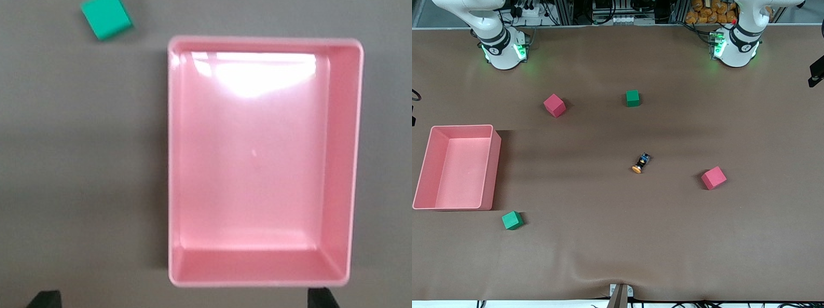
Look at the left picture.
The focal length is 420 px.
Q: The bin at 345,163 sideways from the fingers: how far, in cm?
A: Right 19.4 centimetres.
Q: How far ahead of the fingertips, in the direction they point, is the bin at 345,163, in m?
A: About 0.398 metres.
